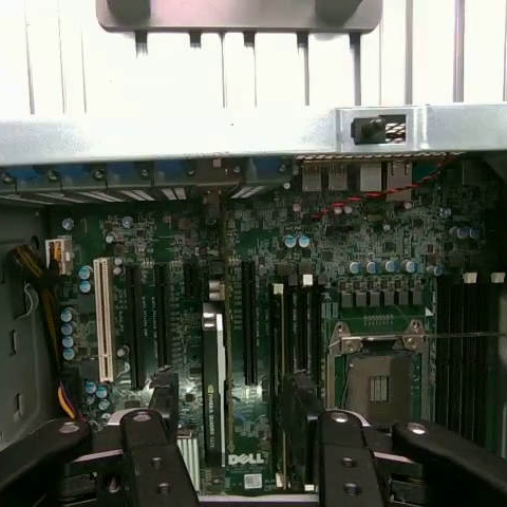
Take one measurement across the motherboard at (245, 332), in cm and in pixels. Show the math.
Actual size ~ 27.5 cm
Edge pixels: (62, 358), (441, 305)
Size in the image = sqrt((441 - 62)**2 + (358 - 305)**2) = 383 px
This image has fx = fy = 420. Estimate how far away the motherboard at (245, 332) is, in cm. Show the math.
Distance = focal length * actual size / size in the image = 420 * 27.5 / 383 = 30.2 cm
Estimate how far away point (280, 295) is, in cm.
28.0
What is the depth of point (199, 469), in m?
0.30
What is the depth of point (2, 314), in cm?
22.5
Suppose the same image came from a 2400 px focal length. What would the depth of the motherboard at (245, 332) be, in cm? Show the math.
Distance = focal length * actual size / size in the image = 2400 * 27.5 / 383 = 172.3 cm
